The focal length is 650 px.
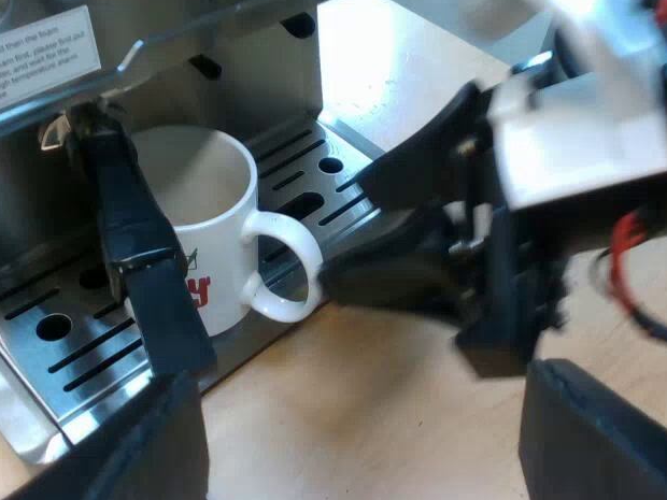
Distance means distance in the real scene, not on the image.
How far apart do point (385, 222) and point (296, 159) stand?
0.09 meters

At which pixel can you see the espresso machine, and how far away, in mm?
[252, 70], 451 mm

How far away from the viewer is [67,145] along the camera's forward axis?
286 millimetres

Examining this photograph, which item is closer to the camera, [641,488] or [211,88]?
[641,488]

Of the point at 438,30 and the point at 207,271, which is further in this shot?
the point at 438,30

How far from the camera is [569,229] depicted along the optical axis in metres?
0.22

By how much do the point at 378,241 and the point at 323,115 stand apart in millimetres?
296

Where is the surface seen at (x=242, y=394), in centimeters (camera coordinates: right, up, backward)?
(-5.8, -9.3, -41.7)

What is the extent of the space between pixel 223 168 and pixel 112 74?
122 millimetres

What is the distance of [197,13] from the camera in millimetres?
258

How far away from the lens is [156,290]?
0.23 meters

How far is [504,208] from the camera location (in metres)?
0.21

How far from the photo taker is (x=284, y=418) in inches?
16.07

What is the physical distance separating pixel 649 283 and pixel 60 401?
427mm

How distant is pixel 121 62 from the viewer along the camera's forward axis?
0.803ft

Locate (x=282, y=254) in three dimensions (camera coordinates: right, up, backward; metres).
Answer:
(-0.033, -0.003, -0.426)

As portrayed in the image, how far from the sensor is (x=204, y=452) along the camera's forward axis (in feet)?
0.39

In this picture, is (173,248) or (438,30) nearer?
(173,248)
